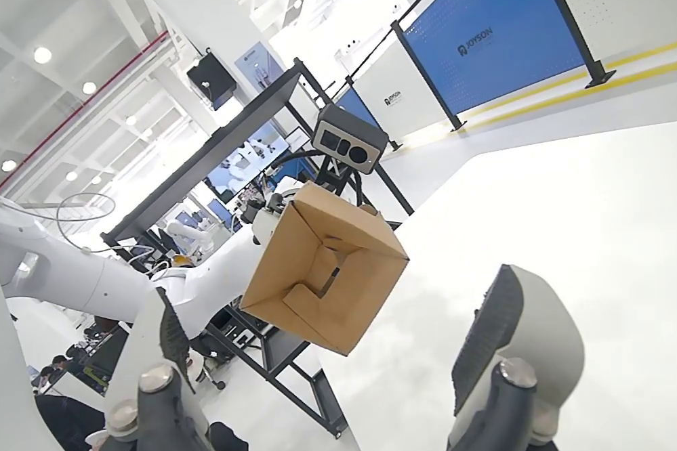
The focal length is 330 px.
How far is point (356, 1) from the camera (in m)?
4.569
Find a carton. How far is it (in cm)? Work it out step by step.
Position in the image: (331, 263)
Opposite edges: (269, 242), (386, 297)
Apparent size = √((386 - 269)² + (297 - 242)²) = 129 px
True size ≈ 8.4 cm
Depth = focal length · true size / apparent size = 330 · 8.4 / 129 = 21.5 cm
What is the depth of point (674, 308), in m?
0.264
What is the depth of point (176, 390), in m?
0.081
